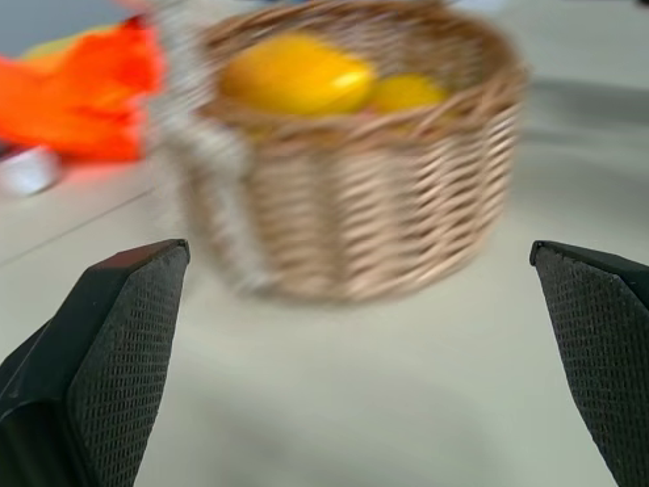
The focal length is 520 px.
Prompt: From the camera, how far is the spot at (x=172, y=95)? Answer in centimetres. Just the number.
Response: 21.9

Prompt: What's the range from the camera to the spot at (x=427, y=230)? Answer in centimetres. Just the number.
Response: 25.2

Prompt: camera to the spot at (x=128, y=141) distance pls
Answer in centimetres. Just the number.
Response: 41.9

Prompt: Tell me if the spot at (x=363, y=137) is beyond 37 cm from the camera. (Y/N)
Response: N

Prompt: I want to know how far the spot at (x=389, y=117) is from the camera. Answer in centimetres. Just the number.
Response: 21.1

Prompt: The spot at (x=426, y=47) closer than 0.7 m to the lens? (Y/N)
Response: Y

